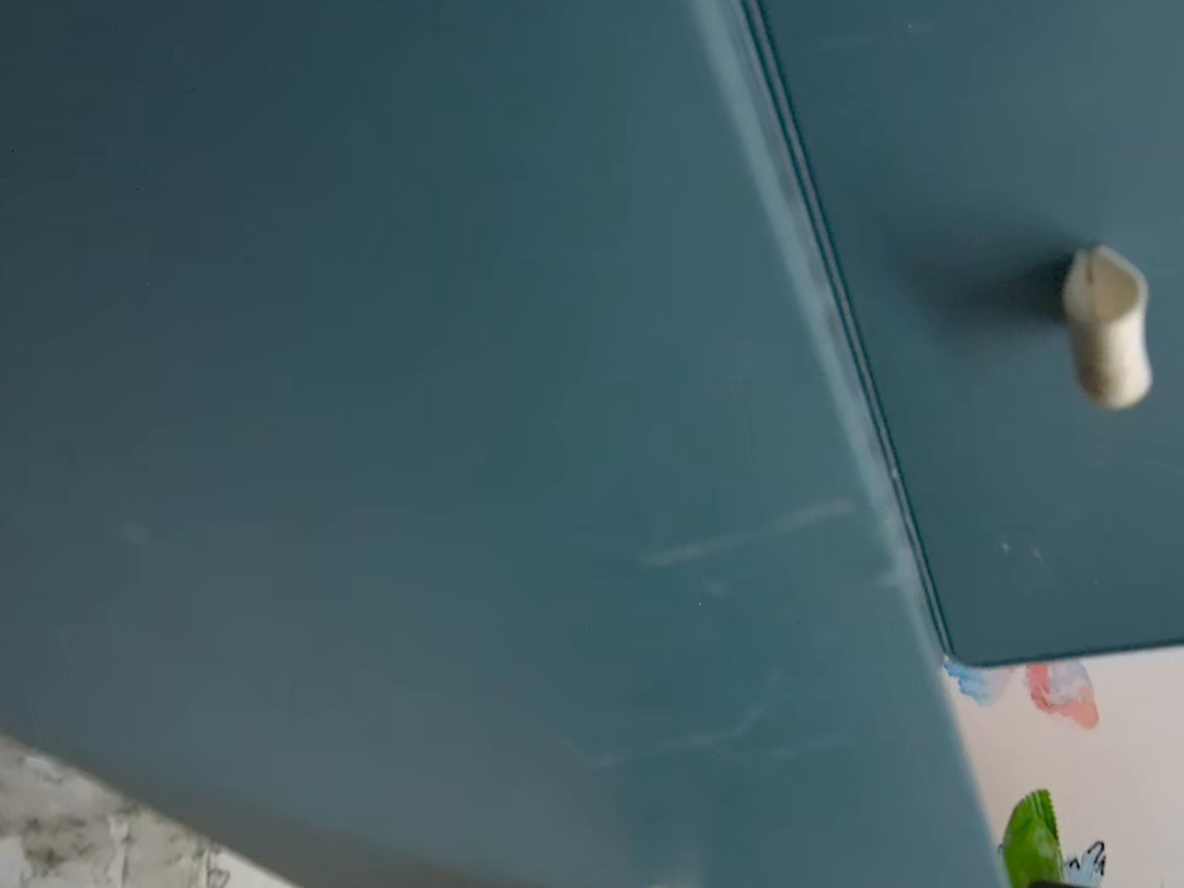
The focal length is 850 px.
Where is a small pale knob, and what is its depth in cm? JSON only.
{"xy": [1103, 280], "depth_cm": 11.3}
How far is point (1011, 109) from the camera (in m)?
0.11
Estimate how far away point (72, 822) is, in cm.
16.0
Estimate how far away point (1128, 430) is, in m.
0.14
